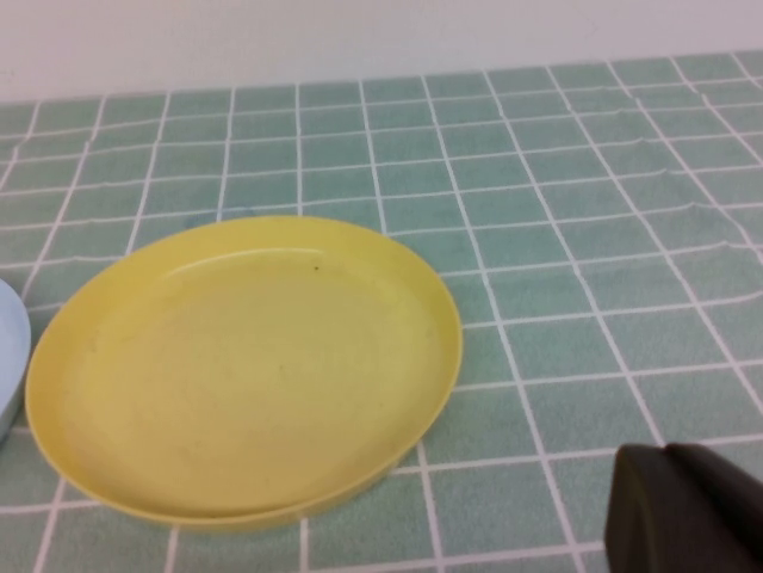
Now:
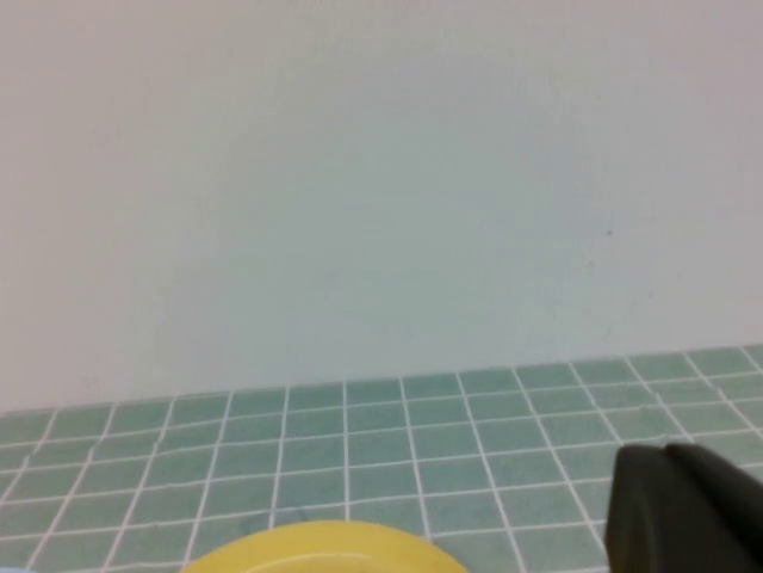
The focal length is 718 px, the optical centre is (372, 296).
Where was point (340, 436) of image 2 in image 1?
[292, 139]
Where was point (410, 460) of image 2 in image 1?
[368, 164]
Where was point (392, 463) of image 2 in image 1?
[349, 166]
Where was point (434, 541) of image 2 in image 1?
[392, 238]
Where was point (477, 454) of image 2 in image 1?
[440, 158]
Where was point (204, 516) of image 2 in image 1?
[145, 214]
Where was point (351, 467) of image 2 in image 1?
[304, 170]
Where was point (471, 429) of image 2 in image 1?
[435, 133]
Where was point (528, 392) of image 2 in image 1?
[500, 96]
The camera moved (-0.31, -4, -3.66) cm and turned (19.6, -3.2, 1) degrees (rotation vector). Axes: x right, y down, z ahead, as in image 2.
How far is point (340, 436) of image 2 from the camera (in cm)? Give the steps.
Same point in image 1: (292, 139)
Lens distortion: small
With the camera's turn undone = (292, 139) rotated by (-19.6, 3.2, -1) degrees = (333, 389)
Parallax in y = 389 - 436 = -47 px
Pixels from centre = 389 - 296 = 93 px
Depth = (focal length × move down - pixels from centre × move ahead) / parallax = (718 × (-4) - 93 × (-3.66)) / (-47) = (-2872 - (-340.38)) / (-47) = -2531.62 / (-47) = 53.9 cm
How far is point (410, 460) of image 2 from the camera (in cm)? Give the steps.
Same point in image 1: (368, 164)
Lens distortion: small
With the camera's turn undone = (368, 164) rotated by (-19.6, 3.2, -1) degrees = (408, 412)
Parallax in y = 412 - 460 = -48 px
Pixels from centre = 412 - 296 = 116 px
Depth = (focal length × move down - pixels from centre × move ahead) / parallax = (718 × (-4) - 116 × (-3.66)) / (-48) = (-2872 - (-424.56)) / (-48) = -2447.44 / (-48) = 51.0 cm
